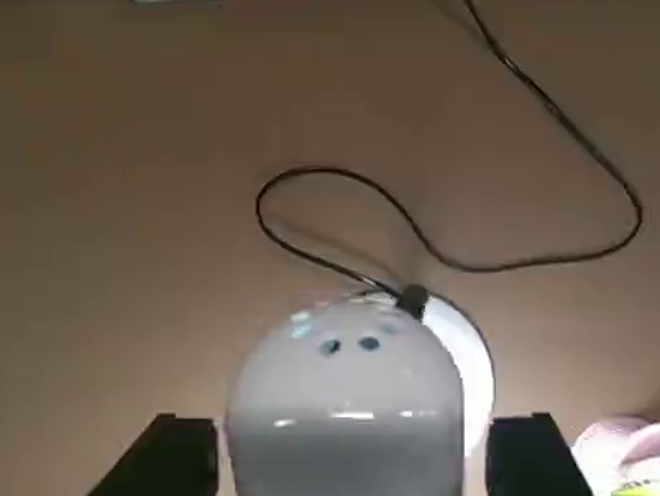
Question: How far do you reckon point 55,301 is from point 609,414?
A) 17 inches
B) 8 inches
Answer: A) 17 inches

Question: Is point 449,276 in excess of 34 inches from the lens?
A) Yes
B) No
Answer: B) No

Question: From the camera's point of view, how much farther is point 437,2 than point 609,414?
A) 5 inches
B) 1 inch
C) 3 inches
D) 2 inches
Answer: C) 3 inches

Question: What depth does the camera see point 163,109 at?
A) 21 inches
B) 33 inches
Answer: A) 21 inches

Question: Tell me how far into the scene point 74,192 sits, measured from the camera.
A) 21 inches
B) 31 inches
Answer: A) 21 inches

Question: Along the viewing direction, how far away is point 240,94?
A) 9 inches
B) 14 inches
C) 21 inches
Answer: C) 21 inches

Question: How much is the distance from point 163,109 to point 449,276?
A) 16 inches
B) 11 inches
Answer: B) 11 inches

